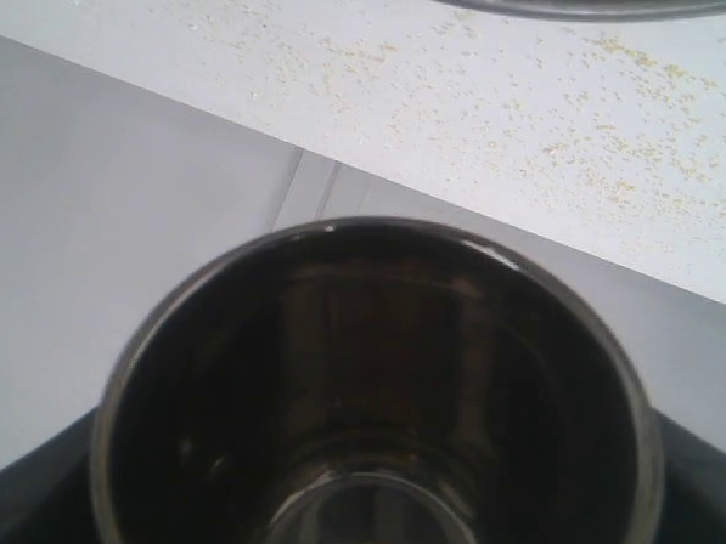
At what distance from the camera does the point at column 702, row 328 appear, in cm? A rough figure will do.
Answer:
99
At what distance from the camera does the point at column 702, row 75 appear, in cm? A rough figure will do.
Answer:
25
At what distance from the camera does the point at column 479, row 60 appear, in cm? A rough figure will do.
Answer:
29
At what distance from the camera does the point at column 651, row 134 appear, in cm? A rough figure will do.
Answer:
31
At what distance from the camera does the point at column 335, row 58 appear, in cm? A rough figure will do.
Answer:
34
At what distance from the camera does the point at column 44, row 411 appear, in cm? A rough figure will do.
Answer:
90
